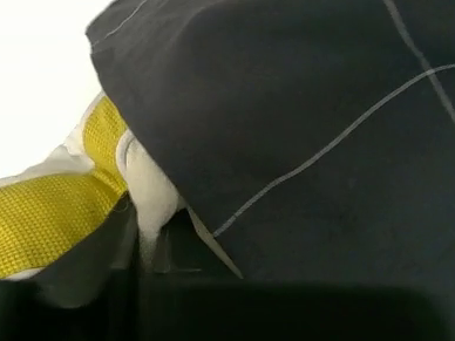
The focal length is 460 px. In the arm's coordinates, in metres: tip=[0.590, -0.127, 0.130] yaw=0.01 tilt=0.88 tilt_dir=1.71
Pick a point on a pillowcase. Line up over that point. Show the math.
Pillowcase: pixel (346, 100)
Where the gripper would land: (182, 183)
Gap right in the image ≈ 0.066 m
Gap up in the image ≈ 0.035 m
Image right, in the arm's axes = (cos(yaw), sin(yaw)) = (cos(0.01), sin(0.01)) = (1.000, 0.010)
Image up, in the arm's axes = (-sin(yaw), cos(yaw)) = (-0.010, 1.000)
Move = gap right × image right + gap up × image up = 0.066 × (1.000, 0.010) + 0.035 × (-0.010, 1.000) = (0.066, 0.036) m
Goal = tip + move = (0.590, -0.127) + (0.066, 0.036) = (0.656, -0.091) m
Distance to move = √(0.066² + 0.036²) = 0.075 m
Lined up to begin with (within 0.02 m)? 0.075 ≥ 0.02, so no
